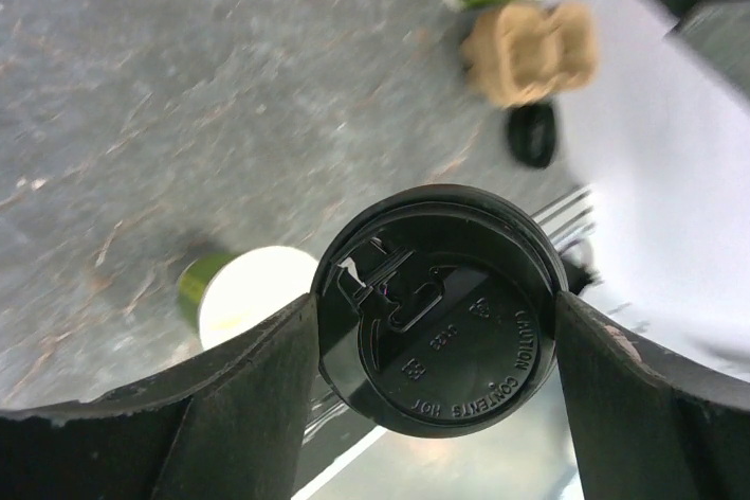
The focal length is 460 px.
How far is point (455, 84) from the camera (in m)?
0.55
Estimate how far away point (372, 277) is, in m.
0.15
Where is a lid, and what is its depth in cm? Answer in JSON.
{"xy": [440, 280], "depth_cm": 14.8}
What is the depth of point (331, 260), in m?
0.15
